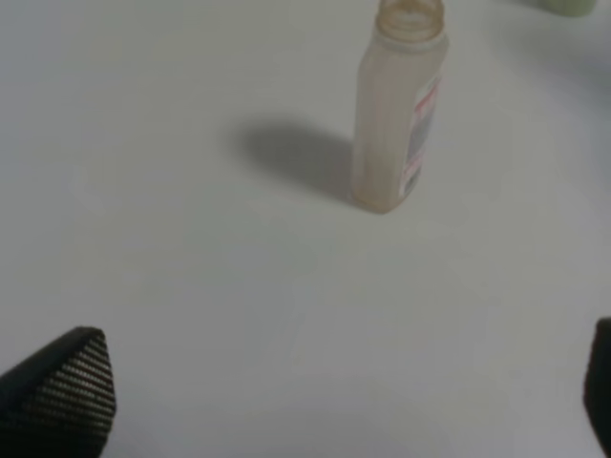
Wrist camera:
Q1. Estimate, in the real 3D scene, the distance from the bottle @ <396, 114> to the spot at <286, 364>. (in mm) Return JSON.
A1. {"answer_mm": 152}

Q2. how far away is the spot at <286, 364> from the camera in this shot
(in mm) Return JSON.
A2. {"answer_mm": 324}

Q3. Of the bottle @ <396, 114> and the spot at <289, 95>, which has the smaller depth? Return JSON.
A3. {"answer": "bottle @ <396, 114>"}

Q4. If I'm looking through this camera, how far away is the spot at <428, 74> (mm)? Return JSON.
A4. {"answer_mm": 308}

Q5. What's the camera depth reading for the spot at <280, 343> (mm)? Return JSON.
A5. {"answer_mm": 332}

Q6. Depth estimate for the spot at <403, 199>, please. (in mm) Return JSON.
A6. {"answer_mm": 399}

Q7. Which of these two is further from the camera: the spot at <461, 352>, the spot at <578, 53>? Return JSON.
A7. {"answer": "spot at <578, 53>"}

